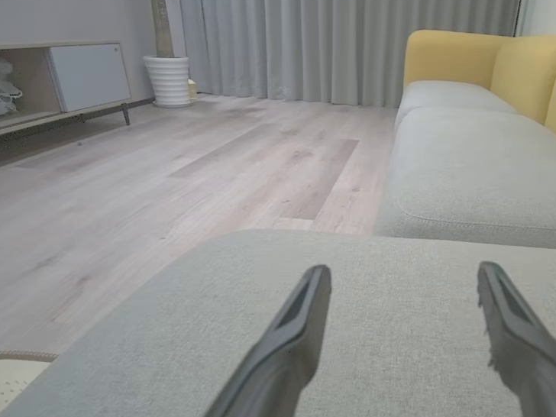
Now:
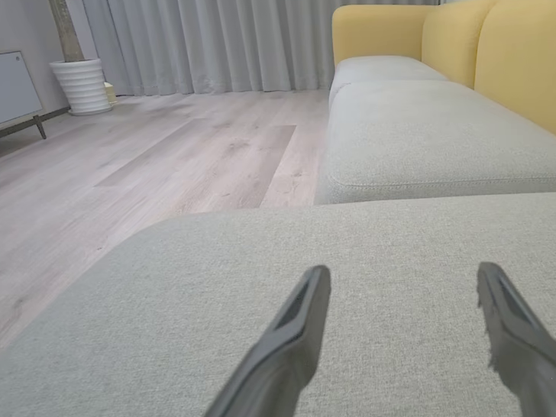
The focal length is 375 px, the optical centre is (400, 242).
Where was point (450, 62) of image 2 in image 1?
[522, 95]
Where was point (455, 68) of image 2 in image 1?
[527, 102]
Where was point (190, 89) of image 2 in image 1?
[264, 94]
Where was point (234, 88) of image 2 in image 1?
[305, 97]
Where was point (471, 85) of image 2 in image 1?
[542, 121]
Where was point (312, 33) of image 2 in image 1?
[385, 52]
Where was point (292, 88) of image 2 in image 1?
[359, 103]
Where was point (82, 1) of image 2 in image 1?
[180, 3]
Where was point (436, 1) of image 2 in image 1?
[512, 32]
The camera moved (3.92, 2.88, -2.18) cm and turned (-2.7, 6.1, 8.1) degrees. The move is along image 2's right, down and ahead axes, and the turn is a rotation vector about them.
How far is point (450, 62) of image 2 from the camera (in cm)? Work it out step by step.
In image 1: (522, 95)
Lens distortion: small
Without the rotation = (522, 95) rotated by (2.7, -6.1, -8.1) degrees = (459, 65)
Shift in x = 459 - 450 = 9 px, too small to triangulate
Depth: about 188.7 cm
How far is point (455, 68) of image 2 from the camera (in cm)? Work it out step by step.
In image 1: (527, 102)
Lens distortion: small
Without the rotation = (527, 102) rotated by (2.7, -6.1, -8.1) degrees = (464, 72)
Shift in x = 464 - 455 = 9 px, too small to triangulate
Depth: about 180.2 cm
